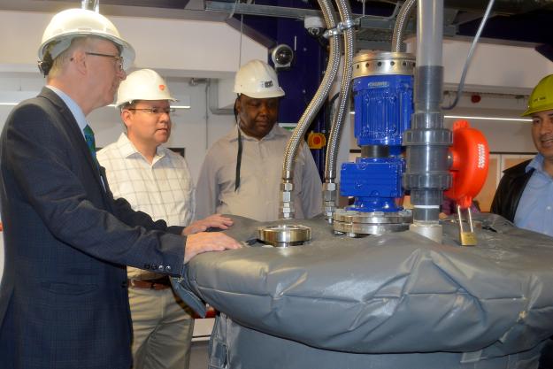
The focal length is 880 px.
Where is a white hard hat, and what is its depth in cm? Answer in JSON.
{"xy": [81, 29], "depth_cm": 284.4}
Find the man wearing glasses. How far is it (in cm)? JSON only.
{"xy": [158, 199], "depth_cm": 390.7}
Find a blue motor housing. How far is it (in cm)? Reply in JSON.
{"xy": [379, 133], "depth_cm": 245.6}
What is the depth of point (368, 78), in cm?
245.6
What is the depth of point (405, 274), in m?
2.043
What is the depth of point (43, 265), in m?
2.694
